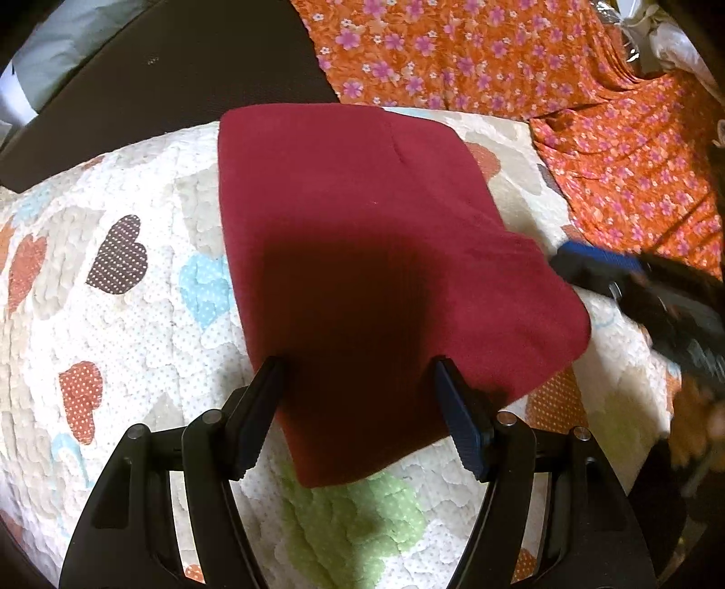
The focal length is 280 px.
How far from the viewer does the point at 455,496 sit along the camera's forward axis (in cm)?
13.1

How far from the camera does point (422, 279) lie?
140mm

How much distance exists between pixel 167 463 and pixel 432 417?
0.360 feet

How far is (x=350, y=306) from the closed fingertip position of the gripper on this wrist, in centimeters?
3.1

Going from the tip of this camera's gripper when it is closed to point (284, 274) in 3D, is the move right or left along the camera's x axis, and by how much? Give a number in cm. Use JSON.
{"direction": "left", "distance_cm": 3.7}

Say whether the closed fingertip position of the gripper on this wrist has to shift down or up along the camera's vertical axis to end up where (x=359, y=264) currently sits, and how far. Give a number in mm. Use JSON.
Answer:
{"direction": "up", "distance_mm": 51}

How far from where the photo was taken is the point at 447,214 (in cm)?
16.4

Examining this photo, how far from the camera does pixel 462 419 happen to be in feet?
0.258

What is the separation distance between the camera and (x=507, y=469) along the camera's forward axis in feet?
0.164

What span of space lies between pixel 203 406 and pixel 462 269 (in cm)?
16.9

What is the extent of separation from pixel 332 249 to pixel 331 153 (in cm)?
7.6

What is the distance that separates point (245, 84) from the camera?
26.2 cm

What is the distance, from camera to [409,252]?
14.6cm

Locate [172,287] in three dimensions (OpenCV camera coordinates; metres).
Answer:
(-0.133, -0.007, 0.167)

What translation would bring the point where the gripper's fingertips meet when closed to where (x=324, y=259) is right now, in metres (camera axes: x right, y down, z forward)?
(-0.017, -0.054, 0.008)

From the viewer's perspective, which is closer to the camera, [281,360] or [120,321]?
[281,360]

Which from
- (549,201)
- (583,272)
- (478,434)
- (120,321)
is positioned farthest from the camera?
(549,201)

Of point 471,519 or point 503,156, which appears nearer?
point 471,519

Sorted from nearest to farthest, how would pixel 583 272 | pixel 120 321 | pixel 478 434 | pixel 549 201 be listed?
1. pixel 478 434
2. pixel 583 272
3. pixel 120 321
4. pixel 549 201

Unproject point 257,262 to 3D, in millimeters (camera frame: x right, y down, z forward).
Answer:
(-52, -18, 135)

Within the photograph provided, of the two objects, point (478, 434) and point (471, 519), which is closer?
point (478, 434)

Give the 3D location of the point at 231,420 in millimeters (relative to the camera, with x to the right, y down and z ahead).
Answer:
(-37, 36, 70)

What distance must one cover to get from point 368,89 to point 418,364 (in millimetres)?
397

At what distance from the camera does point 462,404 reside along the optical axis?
0.266 ft

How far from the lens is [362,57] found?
0.916ft

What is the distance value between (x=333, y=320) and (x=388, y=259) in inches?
1.67

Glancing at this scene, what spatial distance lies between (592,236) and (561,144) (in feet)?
0.709
